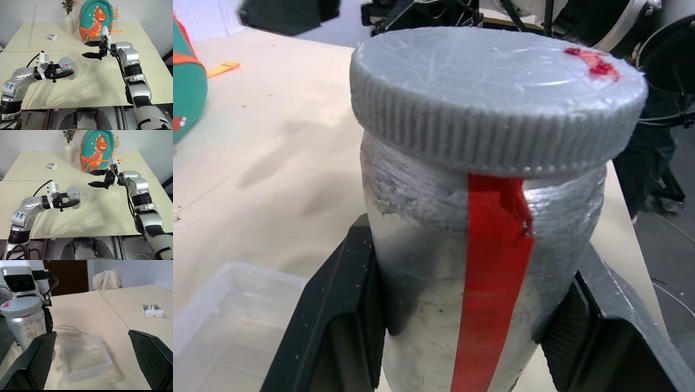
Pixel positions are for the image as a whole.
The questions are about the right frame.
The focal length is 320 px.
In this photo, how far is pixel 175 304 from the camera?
8.22 inches

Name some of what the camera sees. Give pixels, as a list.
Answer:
- grey lid (498, 89)

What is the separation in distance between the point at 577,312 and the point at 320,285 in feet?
0.17

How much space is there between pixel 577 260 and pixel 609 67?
37mm

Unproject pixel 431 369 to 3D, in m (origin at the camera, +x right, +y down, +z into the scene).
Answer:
(-0.001, 0.039, 0.072)

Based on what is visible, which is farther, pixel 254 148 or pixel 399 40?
pixel 254 148

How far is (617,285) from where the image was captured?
0.06 metres

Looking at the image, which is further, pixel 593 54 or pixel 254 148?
pixel 254 148

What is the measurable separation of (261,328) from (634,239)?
313 mm

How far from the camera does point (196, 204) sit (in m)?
0.29

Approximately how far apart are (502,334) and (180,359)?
21.0cm

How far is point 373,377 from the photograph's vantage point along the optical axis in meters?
0.07

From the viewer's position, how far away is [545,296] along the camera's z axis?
2.38 inches

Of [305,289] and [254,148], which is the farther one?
[254,148]

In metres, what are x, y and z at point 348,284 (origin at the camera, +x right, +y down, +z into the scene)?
(-0.017, 0.017, 0.063)

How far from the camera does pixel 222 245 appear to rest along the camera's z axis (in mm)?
254

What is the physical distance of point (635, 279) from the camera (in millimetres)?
261

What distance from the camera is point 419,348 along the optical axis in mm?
70
